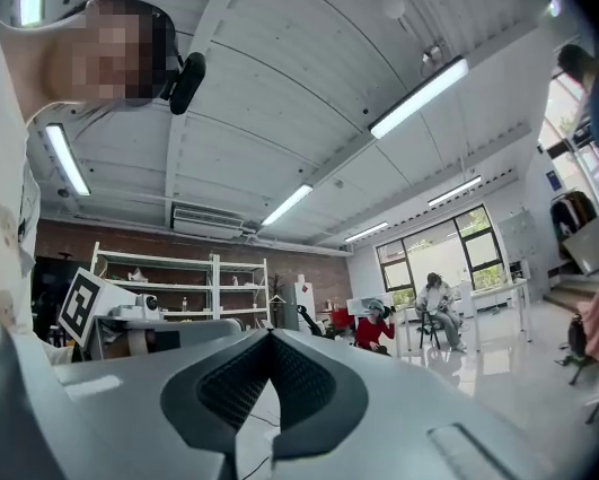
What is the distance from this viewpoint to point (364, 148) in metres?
1.863

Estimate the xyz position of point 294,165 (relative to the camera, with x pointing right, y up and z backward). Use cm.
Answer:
(-4.7, 106.4, -235.0)

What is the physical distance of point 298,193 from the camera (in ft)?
7.610

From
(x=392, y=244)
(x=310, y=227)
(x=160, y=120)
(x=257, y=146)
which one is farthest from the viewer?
(x=392, y=244)

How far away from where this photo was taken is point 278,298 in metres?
3.539

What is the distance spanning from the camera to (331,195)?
3.211m

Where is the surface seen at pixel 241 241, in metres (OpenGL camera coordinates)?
(-1.315, -0.020, -3.760)

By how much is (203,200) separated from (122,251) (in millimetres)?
1881

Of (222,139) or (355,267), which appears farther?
(355,267)

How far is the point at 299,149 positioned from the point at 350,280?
5.319 meters

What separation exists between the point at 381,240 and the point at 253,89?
5.473 meters

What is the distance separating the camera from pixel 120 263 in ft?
6.694

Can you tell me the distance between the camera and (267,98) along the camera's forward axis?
1382 mm

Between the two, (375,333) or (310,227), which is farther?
(310,227)

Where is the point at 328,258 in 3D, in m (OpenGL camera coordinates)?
(1.012, -0.613, -5.869)

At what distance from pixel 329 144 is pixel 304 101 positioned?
2.268 feet

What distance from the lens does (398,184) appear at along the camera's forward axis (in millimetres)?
3073

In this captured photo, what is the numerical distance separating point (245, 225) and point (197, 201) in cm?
123.8

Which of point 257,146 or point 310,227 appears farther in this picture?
point 310,227

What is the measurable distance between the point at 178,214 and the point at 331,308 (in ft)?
15.168

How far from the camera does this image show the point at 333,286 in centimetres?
553.7

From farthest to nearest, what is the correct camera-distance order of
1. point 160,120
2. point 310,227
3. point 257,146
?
point 310,227, point 257,146, point 160,120

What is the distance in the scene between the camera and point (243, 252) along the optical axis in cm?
385.1
